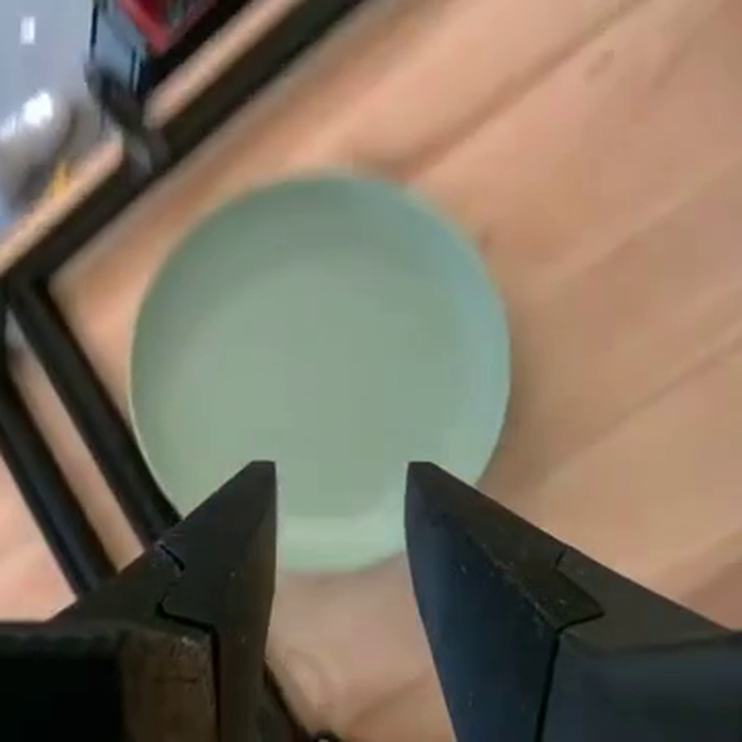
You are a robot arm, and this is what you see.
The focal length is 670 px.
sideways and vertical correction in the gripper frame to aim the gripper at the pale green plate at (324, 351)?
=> It's 0.3 in to the right and 2.2 in down in the gripper's frame.
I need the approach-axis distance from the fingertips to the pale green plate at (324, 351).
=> 9.9 in ahead.
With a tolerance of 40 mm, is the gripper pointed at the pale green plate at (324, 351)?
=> Nope
